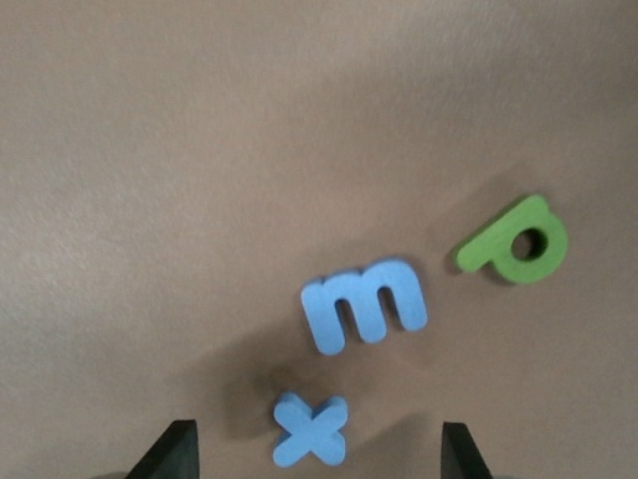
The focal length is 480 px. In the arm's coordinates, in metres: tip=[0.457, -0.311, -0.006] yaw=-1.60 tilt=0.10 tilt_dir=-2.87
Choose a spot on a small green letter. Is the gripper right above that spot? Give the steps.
Small green letter: at (528, 217)
Going straight down, the gripper lands at: (318, 455)
Offset right in the picture ≈ 0.066 m
Offset up in the picture ≈ 0.080 m
Picture right, in the arm's axes = (cos(yaw), sin(yaw)) = (cos(-1.60), sin(-1.60)) = (-0.029, -1.000)
Picture up, in the arm's axes = (-sin(yaw), cos(yaw)) = (1.000, -0.029)
Move = offset right · picture right + offset up · picture up = 0.066 · (-0.029, -1.000) + 0.080 · (1.000, -0.029) = (0.078, -0.068) m
Target = tip + move = (0.457, -0.311) + (0.078, -0.068) = (0.535, -0.379) m
Distance to move = √(0.078² + (-0.068)²) = 0.103 m
Lined up (within 0.02 m)? 0.103 ≥ 0.02, so no
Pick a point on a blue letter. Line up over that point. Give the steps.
Blue letter: at (358, 287)
Going straight down, the gripper lands at: (318, 455)
Offset right in the picture ≈ 0.014 m
Offset up in the picture ≈ 0.059 m
Picture right, in the arm's axes = (cos(yaw), sin(yaw)) = (cos(-1.60), sin(-1.60)) = (-0.029, -1.000)
Picture up, in the arm's axes = (-sin(yaw), cos(yaw)) = (1.000, -0.029)
Move = offset right · picture right + offset up · picture up = 0.014 · (-0.029, -1.000) + 0.059 · (1.000, -0.029) = (0.059, -0.016) m
Target = tip + move = (0.457, -0.311) + (0.059, -0.016) = (0.516, -0.327) m
Distance to move = √(0.059² + (-0.016)²) = 0.061 m
Lined up before the move (within 0.02 m)? 0.061 ≥ 0.02, so no
